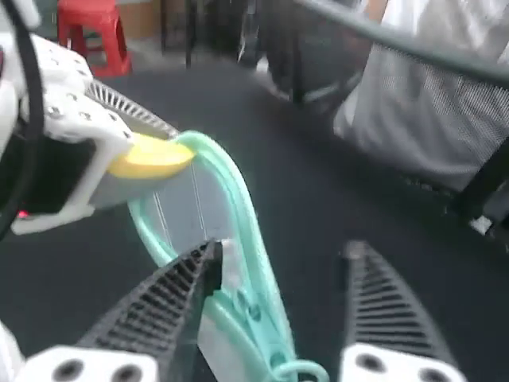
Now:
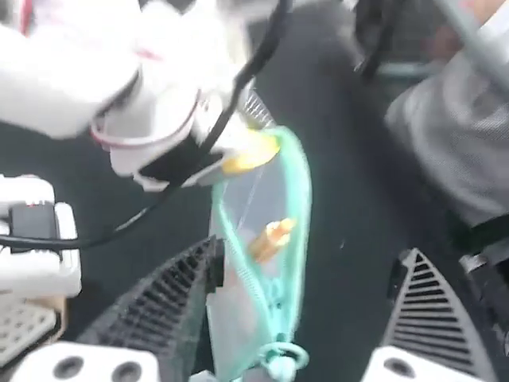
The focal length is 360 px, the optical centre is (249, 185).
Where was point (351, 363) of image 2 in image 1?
hidden
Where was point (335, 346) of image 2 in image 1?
hidden
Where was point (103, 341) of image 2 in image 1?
on the gripper
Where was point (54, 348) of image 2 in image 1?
on the gripper
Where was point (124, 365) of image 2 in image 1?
on the gripper
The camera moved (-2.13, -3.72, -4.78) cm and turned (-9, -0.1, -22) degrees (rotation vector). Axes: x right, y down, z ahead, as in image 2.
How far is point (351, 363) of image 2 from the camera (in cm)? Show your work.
In image 1: hidden, so can't triangulate
Estimated depth ~ 39.0 cm
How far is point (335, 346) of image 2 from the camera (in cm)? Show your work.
In image 1: hidden, so can't triangulate
Estimated depth ~ 39.2 cm
